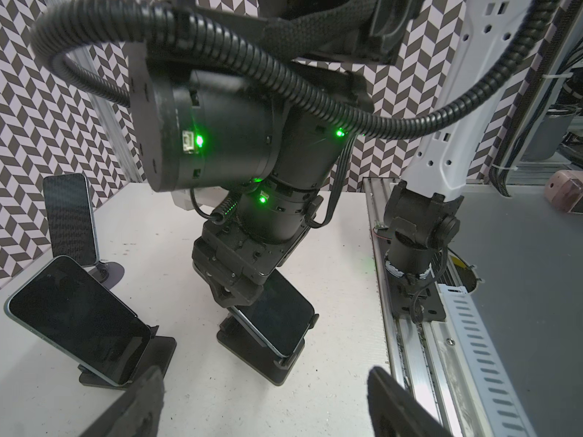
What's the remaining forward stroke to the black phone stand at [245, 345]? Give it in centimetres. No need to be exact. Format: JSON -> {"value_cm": 18}
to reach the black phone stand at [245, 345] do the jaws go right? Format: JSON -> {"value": false}
